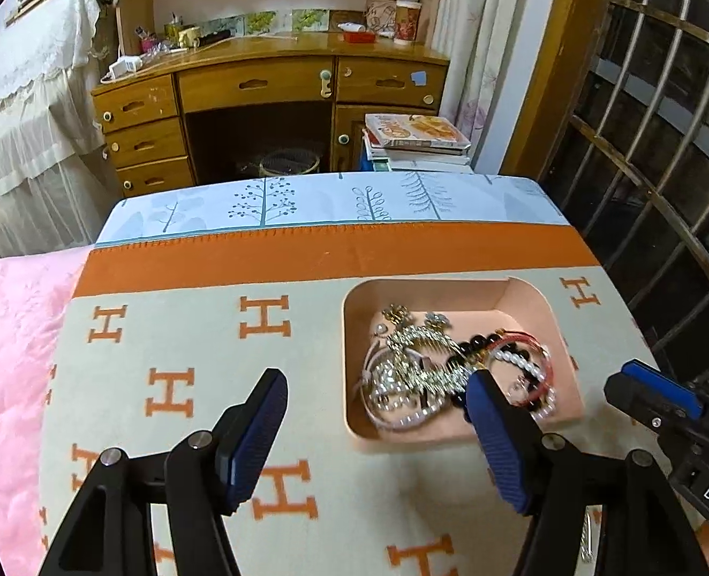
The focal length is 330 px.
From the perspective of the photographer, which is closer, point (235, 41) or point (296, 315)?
point (296, 315)

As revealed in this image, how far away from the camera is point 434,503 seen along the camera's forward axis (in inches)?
7.51

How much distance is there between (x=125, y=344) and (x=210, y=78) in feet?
2.906

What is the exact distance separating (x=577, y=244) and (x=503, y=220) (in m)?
0.117

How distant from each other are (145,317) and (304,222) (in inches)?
7.92

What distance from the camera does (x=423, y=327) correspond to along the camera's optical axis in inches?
10.71

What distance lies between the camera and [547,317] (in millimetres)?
243

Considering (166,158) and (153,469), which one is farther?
(166,158)

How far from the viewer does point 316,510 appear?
18.6 cm

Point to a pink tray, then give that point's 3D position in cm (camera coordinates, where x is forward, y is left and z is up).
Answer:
(541, 304), at (25.2, -16.1, -1.4)

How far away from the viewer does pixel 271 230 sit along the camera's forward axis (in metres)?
0.351

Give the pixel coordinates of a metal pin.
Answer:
(586, 545)

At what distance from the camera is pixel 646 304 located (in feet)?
1.598

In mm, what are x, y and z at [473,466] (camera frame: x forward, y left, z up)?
(208, -87, -133)

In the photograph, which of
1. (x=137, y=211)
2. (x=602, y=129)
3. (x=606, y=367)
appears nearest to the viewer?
(x=606, y=367)

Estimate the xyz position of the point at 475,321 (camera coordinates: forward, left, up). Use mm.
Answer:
(288, -111, -31)

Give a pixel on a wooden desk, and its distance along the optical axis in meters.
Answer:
[267, 84], 0.824 meters

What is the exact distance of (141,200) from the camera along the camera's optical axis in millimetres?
388

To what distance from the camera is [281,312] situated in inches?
11.27

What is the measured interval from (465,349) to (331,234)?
0.185 m
